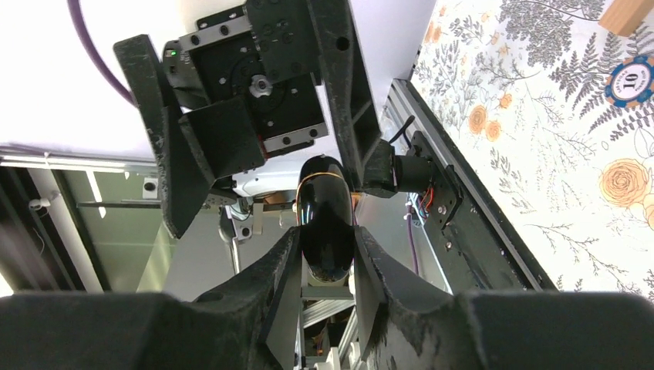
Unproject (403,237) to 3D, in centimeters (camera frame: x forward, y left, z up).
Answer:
(67.2, -14.8, -9.9)

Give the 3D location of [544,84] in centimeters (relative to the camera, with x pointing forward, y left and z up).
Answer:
(35.1, -22.8, 11.1)

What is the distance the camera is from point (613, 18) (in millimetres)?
273

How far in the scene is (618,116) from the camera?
275 millimetres

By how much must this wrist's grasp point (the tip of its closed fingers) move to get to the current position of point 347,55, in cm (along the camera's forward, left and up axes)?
(3.1, -1.0, 9.1)

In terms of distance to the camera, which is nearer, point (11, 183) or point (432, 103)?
point (432, 103)

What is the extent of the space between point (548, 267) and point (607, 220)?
7.7 centimetres

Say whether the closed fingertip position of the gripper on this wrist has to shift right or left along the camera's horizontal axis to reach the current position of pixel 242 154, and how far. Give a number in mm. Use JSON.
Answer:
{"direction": "left", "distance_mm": 61}

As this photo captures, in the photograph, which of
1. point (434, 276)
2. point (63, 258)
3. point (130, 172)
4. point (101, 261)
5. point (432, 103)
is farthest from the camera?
point (101, 261)

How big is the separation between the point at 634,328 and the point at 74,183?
3376 millimetres

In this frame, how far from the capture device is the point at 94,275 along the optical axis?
3103mm

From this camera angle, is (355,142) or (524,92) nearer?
(355,142)

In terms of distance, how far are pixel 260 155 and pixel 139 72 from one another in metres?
0.087

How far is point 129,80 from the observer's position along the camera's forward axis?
19.3 cm

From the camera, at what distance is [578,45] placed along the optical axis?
316 mm

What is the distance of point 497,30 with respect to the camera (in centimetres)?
43.0

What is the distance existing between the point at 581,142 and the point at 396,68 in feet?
1.731

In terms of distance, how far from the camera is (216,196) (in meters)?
0.547

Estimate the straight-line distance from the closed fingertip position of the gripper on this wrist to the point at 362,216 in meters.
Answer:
0.811

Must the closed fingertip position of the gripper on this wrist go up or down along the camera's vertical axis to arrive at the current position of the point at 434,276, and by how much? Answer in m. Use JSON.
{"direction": "down", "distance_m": 0.125}

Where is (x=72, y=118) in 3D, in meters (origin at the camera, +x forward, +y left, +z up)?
(0.756, 0.592, 0.162)

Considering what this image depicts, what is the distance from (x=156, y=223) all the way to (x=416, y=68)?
3034 mm

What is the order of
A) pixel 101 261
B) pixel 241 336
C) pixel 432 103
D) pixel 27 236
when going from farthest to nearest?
pixel 101 261, pixel 27 236, pixel 432 103, pixel 241 336

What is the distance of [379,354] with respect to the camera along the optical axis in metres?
0.063

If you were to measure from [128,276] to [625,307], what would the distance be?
13.469 feet

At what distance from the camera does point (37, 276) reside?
2.589 metres

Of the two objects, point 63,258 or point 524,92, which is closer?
point 524,92
